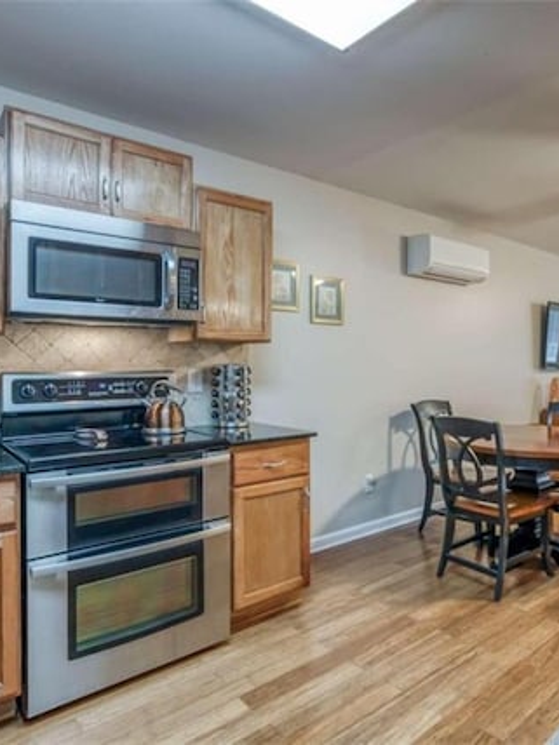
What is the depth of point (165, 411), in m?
2.44
